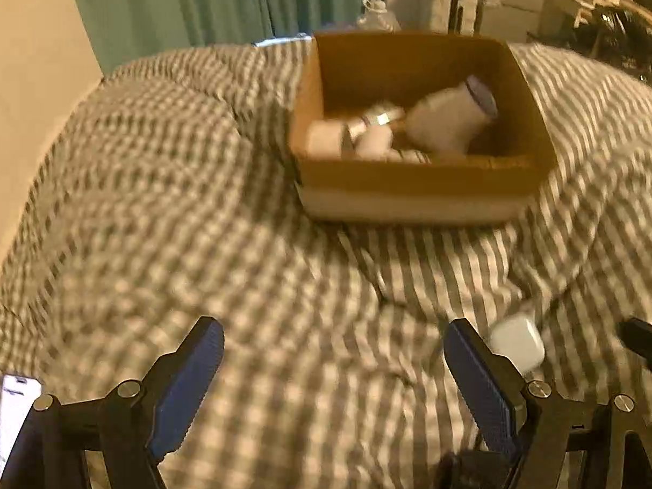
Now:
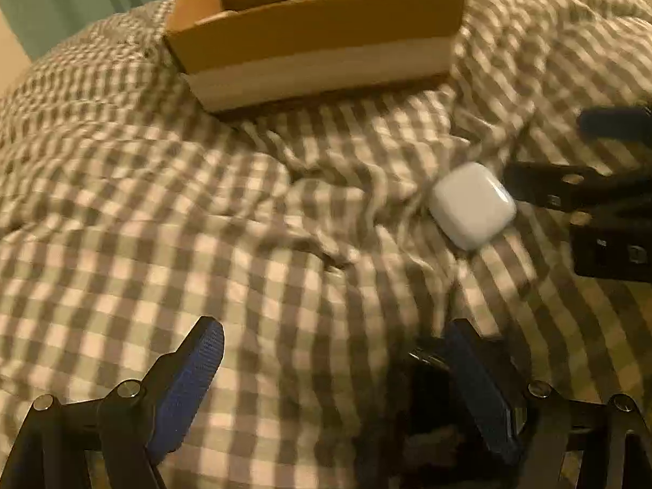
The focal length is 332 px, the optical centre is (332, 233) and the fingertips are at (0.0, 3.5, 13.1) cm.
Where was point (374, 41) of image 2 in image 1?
[468, 197]
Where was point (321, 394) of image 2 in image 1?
[395, 479]
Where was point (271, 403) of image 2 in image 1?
[365, 485]
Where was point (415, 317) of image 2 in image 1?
[461, 430]
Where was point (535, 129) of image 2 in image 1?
[575, 292]
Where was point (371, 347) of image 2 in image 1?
[429, 448]
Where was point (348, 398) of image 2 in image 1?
[410, 482]
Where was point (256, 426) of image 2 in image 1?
out of view
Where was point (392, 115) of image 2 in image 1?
[466, 256]
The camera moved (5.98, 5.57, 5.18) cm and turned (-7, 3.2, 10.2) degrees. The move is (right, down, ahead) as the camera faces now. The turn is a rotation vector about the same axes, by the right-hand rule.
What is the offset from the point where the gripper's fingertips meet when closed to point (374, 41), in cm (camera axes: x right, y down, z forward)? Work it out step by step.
In image 1: (468, 197)
Lens distortion: too large to triangulate
Estimated depth ≈ 20.7 cm
Right of the camera ≈ 3.0 cm
Down from the camera ≈ -13.7 cm
Offset = (right, down, depth) − fingertips = (3.0, -13.7, 20.7) − (0.0, 3.5, 13.1) = (3.0, -17.2, 7.6) cm
Is that point where the fingertips would close? no
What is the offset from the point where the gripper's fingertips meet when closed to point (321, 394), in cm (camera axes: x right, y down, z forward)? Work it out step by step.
In image 1: (395, 479)
Lens distortion: too large to triangulate
Estimated depth ≈ 13.5 cm
Right of the camera ≈ -0.5 cm
Down from the camera ≈ 7.2 cm
Offset = (right, down, depth) − fingertips = (-0.5, 7.2, 13.5) − (0.0, 3.5, 13.1) = (-0.5, 3.7, 0.4) cm
Is that point where the fingertips would close? no
